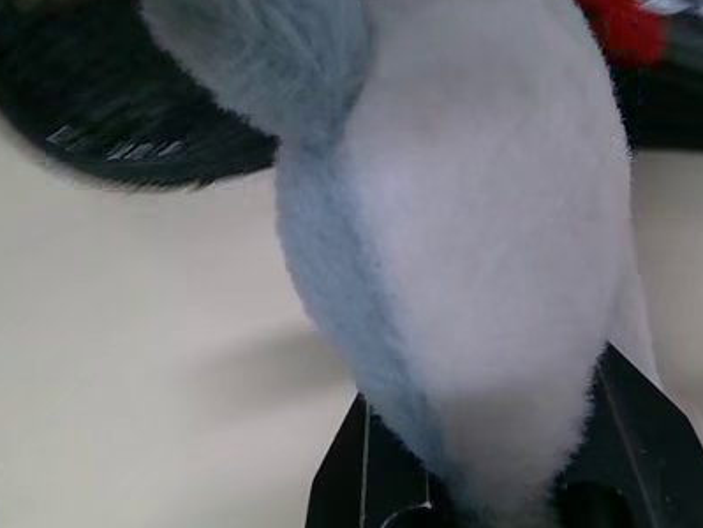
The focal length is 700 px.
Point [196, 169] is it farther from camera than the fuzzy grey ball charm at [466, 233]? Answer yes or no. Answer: yes
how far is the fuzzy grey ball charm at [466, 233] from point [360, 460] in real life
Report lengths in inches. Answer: 1.0 in
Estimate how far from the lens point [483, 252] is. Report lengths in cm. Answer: 5.8 cm
